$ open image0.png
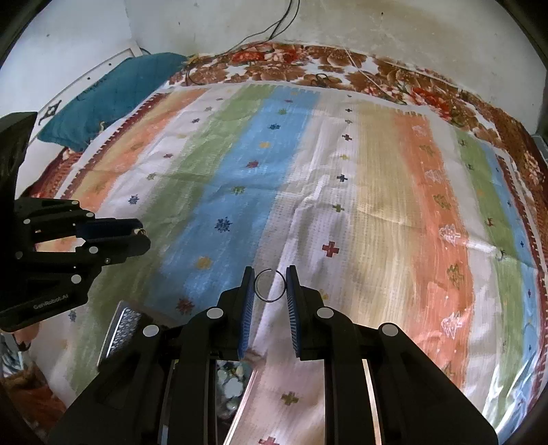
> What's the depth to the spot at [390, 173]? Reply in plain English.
0.296 m or so.
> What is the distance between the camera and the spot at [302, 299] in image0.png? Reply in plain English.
Somewhere near 0.089 m.
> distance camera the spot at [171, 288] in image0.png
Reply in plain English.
That's 0.225 m.
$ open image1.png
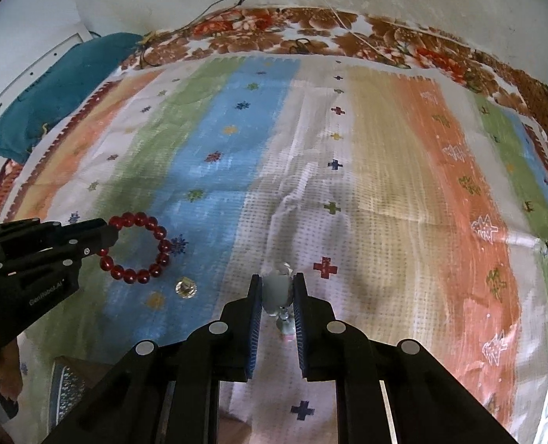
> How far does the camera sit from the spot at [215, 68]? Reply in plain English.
About 0.426 m.
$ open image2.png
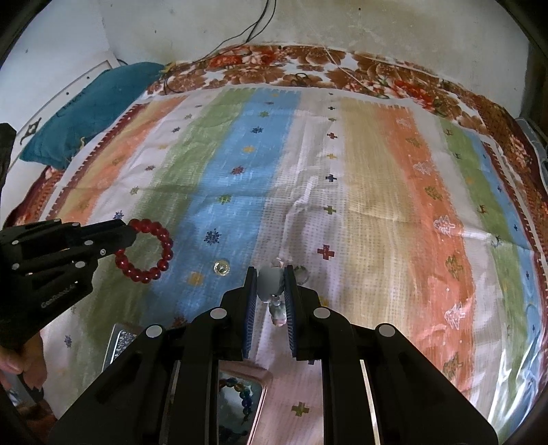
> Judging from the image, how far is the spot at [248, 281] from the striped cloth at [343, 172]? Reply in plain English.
Just about 0.248 m.
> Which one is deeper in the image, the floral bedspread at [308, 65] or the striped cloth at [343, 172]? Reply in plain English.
The floral bedspread sits farther back.
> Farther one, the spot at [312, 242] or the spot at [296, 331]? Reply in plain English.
Farther: the spot at [312, 242]
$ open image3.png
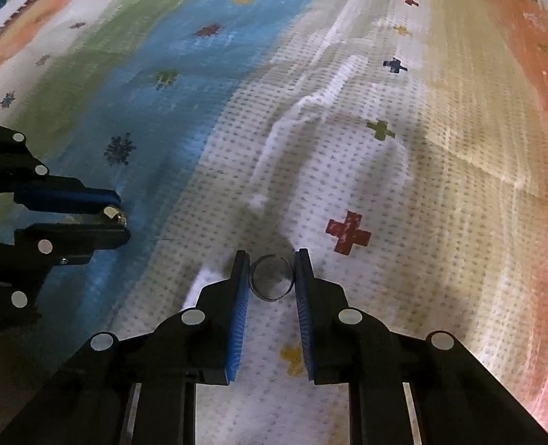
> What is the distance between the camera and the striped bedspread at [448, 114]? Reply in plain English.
It's 0.147 m away.
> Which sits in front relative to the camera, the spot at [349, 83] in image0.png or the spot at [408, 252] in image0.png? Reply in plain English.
The spot at [408, 252] in image0.png is nearer the lens.
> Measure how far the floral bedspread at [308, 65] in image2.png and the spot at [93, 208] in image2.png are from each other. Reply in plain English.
Best guess: 0.729 m.
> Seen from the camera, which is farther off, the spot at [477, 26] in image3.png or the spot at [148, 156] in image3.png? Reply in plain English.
It's the spot at [477, 26] in image3.png.
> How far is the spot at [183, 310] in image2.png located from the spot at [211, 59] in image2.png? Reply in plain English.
Estimated: 0.886 m.
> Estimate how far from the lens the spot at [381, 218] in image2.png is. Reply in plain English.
Maybe 0.247 m.
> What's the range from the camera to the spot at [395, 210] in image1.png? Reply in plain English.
I'd say 0.210 m.
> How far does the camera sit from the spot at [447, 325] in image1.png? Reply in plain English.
0.149 m from the camera.
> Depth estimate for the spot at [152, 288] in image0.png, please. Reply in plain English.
Close to 0.223 m.
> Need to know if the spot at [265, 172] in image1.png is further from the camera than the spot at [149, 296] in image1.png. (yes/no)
yes
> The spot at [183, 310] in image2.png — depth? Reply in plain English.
The depth is 0.204 m.
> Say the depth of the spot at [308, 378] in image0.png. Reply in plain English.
About 0.159 m from the camera.
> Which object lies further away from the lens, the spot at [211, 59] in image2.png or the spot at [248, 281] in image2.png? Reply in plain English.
I think the spot at [211, 59] in image2.png.
